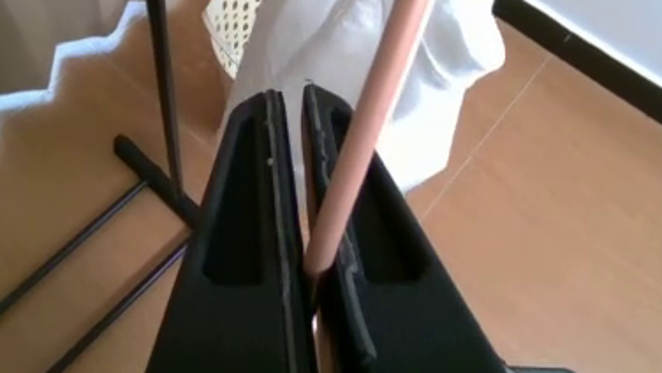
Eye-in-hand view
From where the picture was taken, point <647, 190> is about 5 feet away.
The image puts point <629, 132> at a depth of 5 feet.
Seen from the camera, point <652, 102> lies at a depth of 5 feet.
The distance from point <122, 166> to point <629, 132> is 4 feet.
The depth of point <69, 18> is 4 feet.
